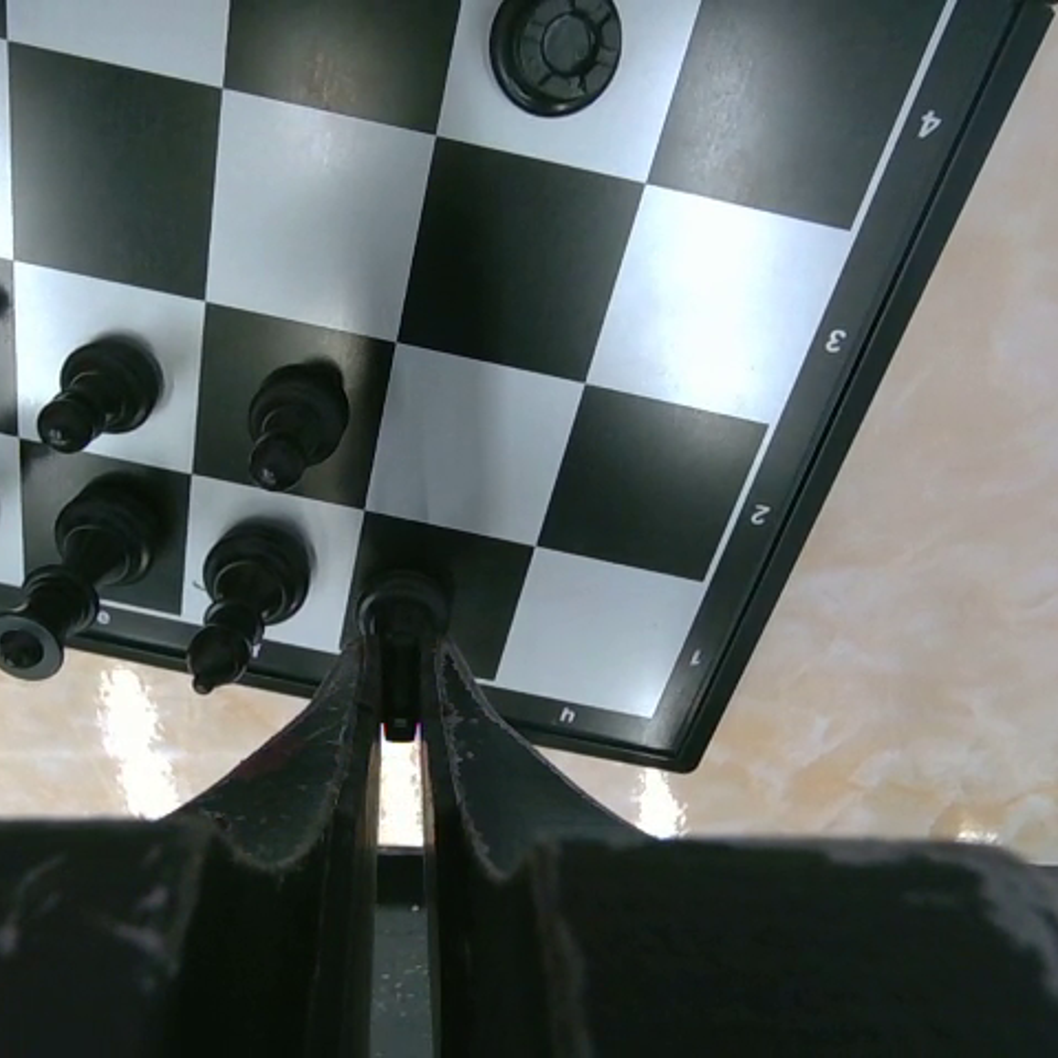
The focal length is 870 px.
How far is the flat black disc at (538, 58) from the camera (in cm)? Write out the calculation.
Physical span ≈ 1.7 cm
Edges: (490, 58), (618, 58)
Apparent span = 618 - 490 = 128 px
Distance from the camera = focal length · physical span / apparent span = 870 · 1.7 / 128 = 11.6 cm
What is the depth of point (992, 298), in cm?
14.6
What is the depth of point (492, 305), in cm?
13.6
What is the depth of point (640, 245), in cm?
13.0
